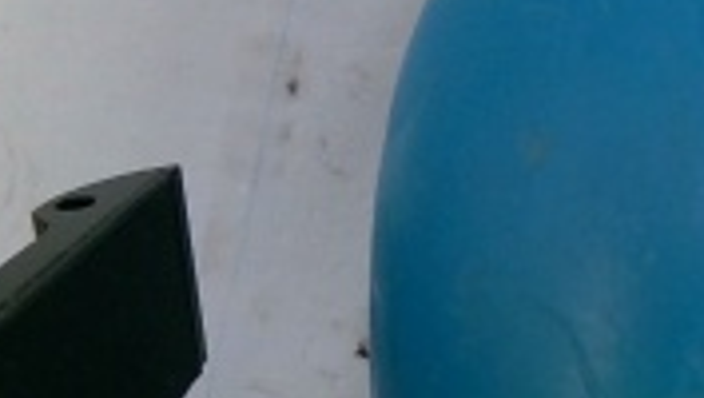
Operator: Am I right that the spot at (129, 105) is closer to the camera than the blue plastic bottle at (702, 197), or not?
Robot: No.
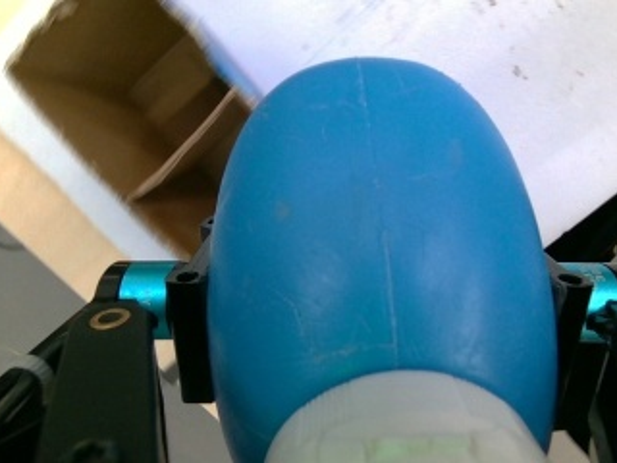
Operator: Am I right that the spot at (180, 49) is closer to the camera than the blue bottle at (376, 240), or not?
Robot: No.
